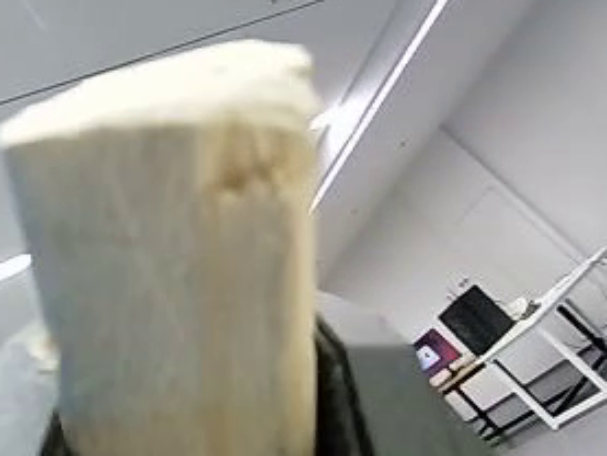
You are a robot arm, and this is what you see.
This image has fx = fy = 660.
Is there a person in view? No, nobody is visible.
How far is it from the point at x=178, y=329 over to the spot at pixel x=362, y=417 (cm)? 2.1
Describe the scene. A pale, blurry block-like piece that looks like wood fills much of the left side, close to the camera. Behind it is a tilted view of a room with pale walls and bright strip lights. On the right are a dark monitor-like screen, a smaller purple screen and a white frame.
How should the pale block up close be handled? Grip it firmly by its flat sides and keep clear of its rough top end.
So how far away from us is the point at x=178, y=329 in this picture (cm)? 6.0
